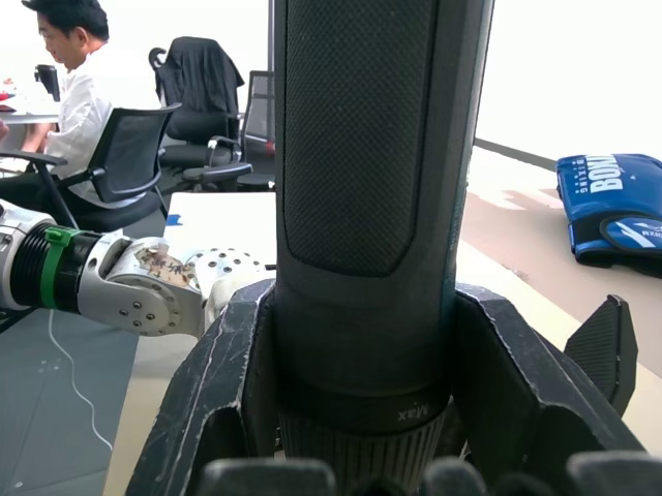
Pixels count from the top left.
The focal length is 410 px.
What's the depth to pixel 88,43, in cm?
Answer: Roughly 141.3 cm.
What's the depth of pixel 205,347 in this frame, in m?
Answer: Roughly 0.067 m.
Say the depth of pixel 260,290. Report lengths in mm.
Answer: Roughly 85 mm.
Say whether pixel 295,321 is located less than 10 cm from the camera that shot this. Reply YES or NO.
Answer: YES.
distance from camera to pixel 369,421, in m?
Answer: Roughly 0.075 m.
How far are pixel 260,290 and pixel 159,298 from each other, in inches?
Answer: Roughly 7.7 in.
